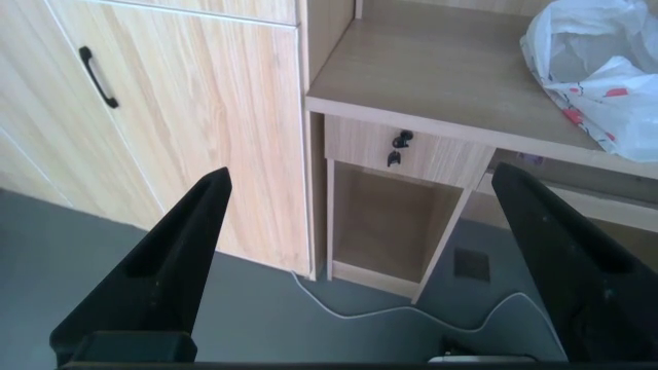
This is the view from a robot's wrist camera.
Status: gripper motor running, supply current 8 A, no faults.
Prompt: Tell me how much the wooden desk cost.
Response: I can't tell the desk's price from a photo.

Prompt: What's the spatial distance between pixel (129, 223) and pixel (197, 27)? Answer in meters.
Response: Approximately 0.937 m.

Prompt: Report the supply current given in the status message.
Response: 8 A

Prompt: Taking depth into account, what's the distance between pixel (238, 256) and the grey floor @ (257, 319)? Answer in meters.
Response: 0.197 m

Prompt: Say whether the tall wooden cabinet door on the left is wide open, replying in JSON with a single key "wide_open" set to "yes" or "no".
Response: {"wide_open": "no"}

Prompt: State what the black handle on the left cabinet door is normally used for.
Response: Pulling the door open

Prompt: Pixel (443, 136) or pixel (332, 293): which one is farther away from the camera?
Response: pixel (332, 293)

Prompt: Which of the grey floor @ (257, 319) and pixel (197, 27) is at the front, depth-wise?
Response: Pixel (197, 27) is closest.

